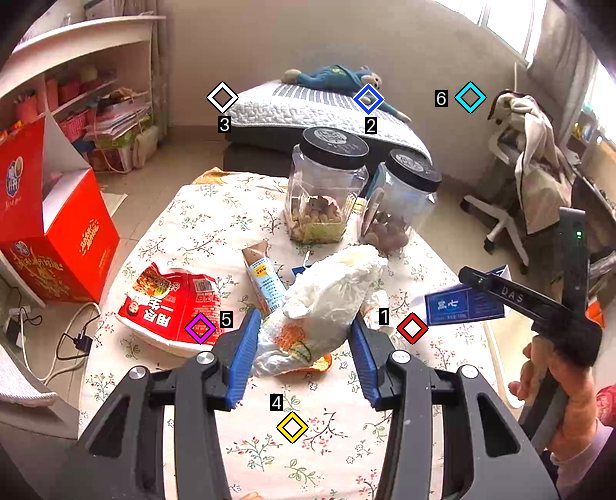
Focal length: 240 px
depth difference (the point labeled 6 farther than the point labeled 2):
6.0 in.
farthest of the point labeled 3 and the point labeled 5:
The point labeled 3.
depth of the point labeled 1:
12.3 in.
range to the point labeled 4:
8.2 in.
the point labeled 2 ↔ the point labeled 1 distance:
28.6 in.
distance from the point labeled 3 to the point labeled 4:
50.1 in.
